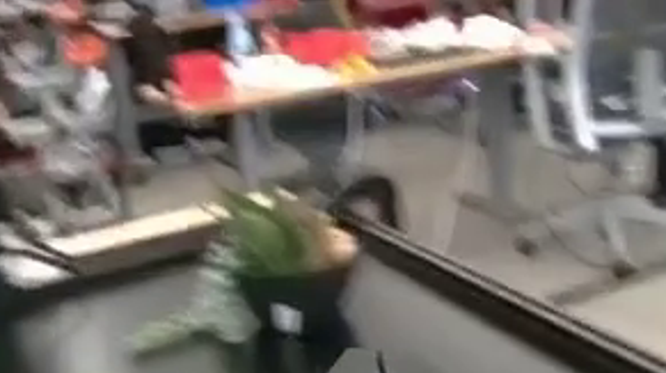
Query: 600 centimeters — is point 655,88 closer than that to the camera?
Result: Yes.
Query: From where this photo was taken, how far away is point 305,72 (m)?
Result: About 2.531 meters.
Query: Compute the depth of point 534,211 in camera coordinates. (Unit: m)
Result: About 3.086 meters.
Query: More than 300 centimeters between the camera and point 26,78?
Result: No.
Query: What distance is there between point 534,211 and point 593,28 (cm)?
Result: About 93.8 centimeters.
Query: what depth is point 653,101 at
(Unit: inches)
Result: About 97.0 inches.
